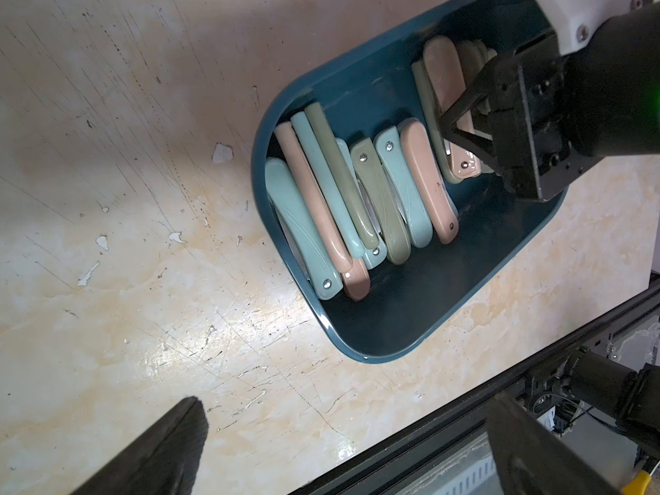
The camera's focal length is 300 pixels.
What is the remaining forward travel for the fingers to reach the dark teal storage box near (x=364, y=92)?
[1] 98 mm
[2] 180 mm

2

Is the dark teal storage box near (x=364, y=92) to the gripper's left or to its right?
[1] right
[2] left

1

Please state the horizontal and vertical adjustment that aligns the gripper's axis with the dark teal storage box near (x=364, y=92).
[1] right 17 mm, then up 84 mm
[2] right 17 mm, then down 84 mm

1

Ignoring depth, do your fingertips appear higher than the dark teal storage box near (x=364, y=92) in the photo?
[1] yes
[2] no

2

